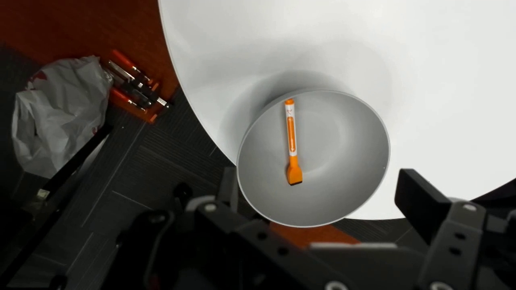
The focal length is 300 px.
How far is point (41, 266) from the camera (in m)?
1.361
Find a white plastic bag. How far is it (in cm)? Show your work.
Location: (61, 104)
Edge pixels: (15, 153), (101, 67)
Size in pixels = sqrt((101 - 15)**2 + (153 - 67)**2) = 122 px
Real size ~ 35.0 cm
Depth = focal length * real size / size in pixels = 300 * 35.0 / 122 = 86.1 cm
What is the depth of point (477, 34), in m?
0.350
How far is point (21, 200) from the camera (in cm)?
120.5
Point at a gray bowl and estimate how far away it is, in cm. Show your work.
Location: (341, 132)
Edge pixels: (313, 90), (313, 226)
Size in pixels = 226 - 90 = 136 px
Real size ~ 16.6 cm
Depth = focal length * real size / size in pixels = 300 * 16.6 / 136 = 36.6 cm
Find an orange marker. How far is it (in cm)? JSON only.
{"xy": [294, 173], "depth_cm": 37.9}
